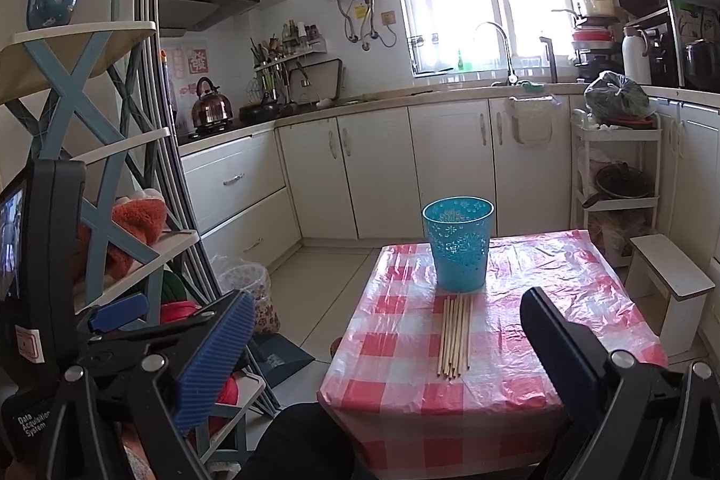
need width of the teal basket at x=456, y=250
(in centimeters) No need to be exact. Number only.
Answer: 11
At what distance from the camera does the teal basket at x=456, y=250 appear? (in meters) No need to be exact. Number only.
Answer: 0.57
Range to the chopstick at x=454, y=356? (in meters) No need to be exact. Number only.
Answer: 0.45
